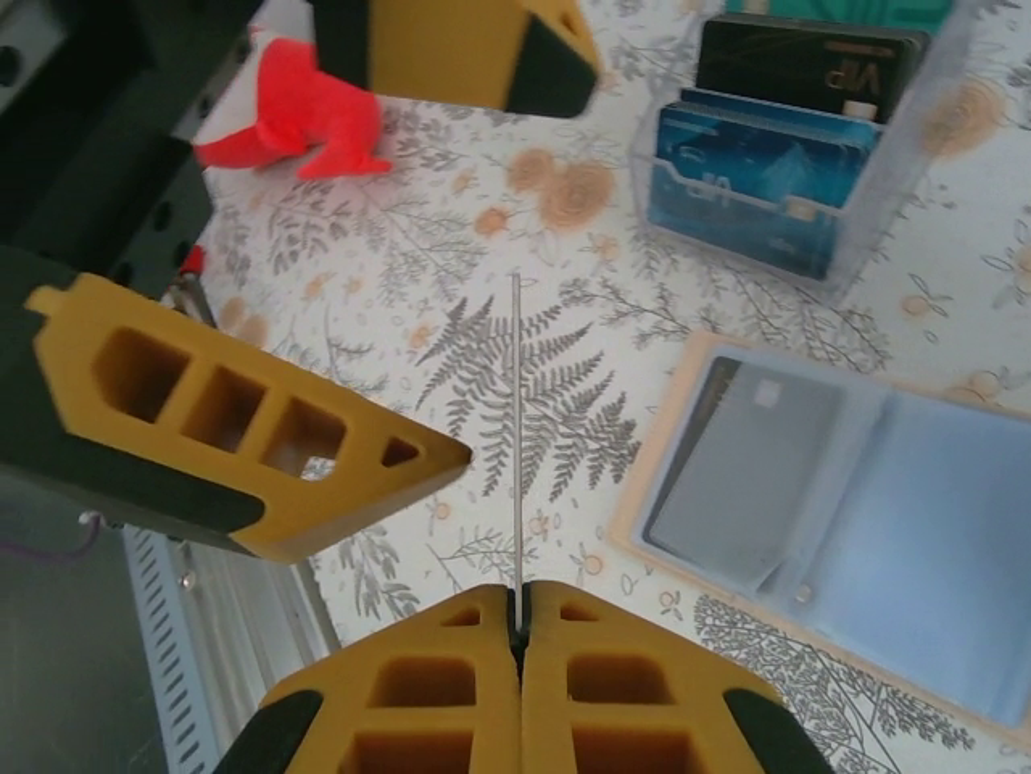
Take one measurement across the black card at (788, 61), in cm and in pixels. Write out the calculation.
Physical size ~ 8.6 cm
Opposite edges: (701, 50), (910, 78)
Apparent size = sqrt((910 - 701)**2 + (78 - 50)**2) = 211 px
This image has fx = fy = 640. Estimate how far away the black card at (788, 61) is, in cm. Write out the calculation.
Depth = focal length * physical size / apparent size = 640 * 8.6 / 211 = 26.1 cm
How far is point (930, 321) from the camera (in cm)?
24.6
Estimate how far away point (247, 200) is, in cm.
53.9
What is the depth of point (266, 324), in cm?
46.4
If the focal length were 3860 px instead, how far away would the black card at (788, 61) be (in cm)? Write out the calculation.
Depth = focal length * physical size / apparent size = 3860 * 8.6 / 211 = 157.3 cm
